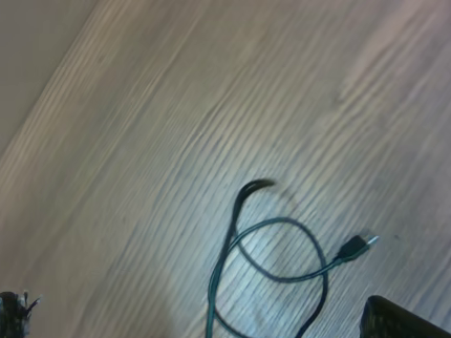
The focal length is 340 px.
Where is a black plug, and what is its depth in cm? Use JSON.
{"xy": [360, 243], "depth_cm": 33.7}
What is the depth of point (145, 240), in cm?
41.2
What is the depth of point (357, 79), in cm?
36.4
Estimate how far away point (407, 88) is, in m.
0.35
